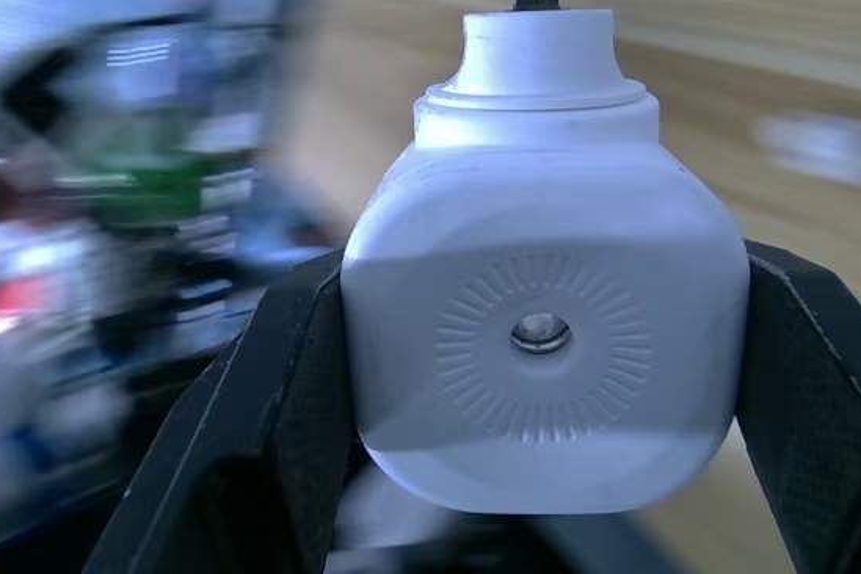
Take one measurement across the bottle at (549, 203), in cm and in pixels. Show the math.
True size ≈ 4.7 cm
Edge pixels: (369, 203), (720, 203)
Size in pixels = 720 - 369 = 351 px
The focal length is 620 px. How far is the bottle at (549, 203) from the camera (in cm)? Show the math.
Depth = focal length * true size / size in pixels = 620 * 4.7 / 351 = 8.3 cm
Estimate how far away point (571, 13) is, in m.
0.079
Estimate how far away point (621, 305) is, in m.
0.080
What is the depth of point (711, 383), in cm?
8.4
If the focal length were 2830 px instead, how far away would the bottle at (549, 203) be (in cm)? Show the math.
Depth = focal length * true size / size in pixels = 2830 * 4.7 / 351 = 37.9 cm
